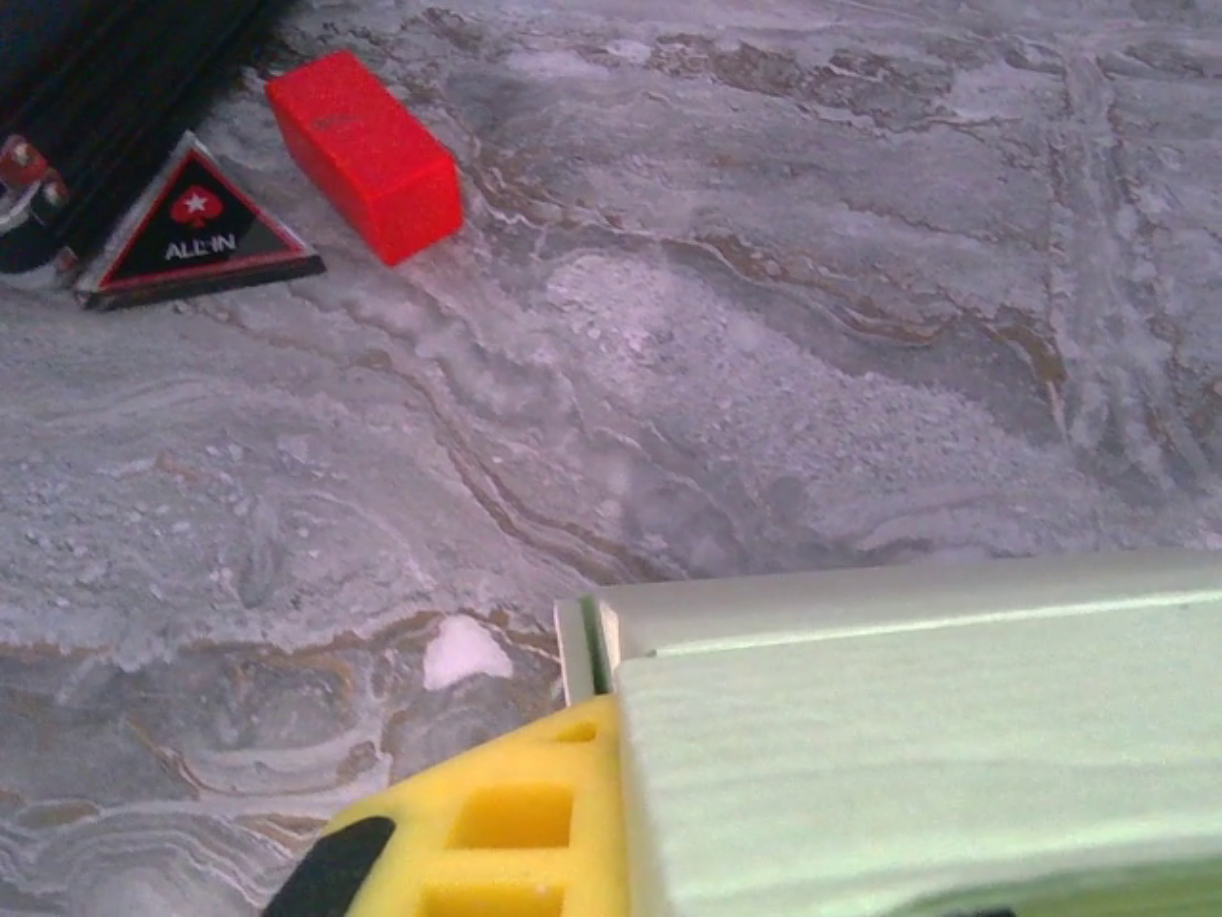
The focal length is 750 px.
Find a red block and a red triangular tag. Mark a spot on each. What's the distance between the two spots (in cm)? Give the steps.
Red block: at (379, 167), depth ≈ 21.5 cm
Red triangular tag: at (197, 237), depth ≈ 22.6 cm
Offset across the image ≈ 6.2 cm
Depth offset = 22.6 - 21.5 = 1.1 cm
Total distance = √(offset across the image² + depth offset²) = √(6.2² + 1.1²) = 6.3 cm
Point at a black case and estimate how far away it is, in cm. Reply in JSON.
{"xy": [104, 77], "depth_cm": 20.6}
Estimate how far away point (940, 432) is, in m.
0.225
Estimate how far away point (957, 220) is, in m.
0.263
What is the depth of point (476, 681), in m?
0.185
